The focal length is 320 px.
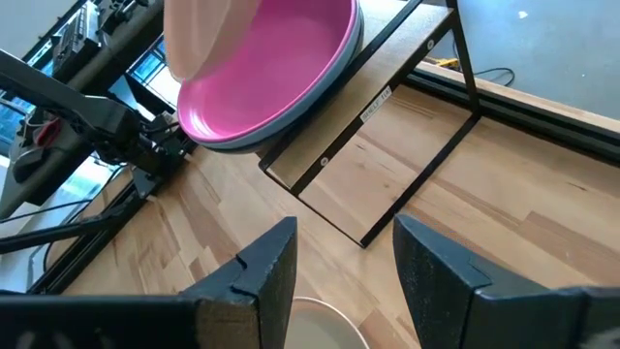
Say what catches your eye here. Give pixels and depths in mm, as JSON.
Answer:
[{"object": "magenta plate", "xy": [276, 82], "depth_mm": 294}]

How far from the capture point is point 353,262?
35.2cm

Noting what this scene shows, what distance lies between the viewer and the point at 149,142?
23.59 inches

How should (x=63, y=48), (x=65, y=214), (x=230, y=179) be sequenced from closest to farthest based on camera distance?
(x=230, y=179) < (x=65, y=214) < (x=63, y=48)

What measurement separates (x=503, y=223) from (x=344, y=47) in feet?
0.72

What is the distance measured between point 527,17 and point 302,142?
5.657ft

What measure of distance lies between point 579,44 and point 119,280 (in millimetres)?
1758

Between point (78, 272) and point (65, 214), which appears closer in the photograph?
point (78, 272)

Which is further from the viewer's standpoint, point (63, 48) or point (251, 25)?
point (63, 48)

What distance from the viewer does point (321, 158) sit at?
0.25 m

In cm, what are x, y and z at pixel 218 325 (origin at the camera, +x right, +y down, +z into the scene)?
(-1.3, 2.0, 4.1)

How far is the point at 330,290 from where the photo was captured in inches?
13.75

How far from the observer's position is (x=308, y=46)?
11.59 inches

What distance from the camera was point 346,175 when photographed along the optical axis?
1.361 ft

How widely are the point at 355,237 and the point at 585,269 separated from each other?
207mm

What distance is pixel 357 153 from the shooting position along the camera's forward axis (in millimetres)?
424

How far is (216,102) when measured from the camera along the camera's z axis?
31.8 centimetres

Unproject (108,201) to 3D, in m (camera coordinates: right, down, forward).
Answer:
(-0.466, 0.057, 0.697)
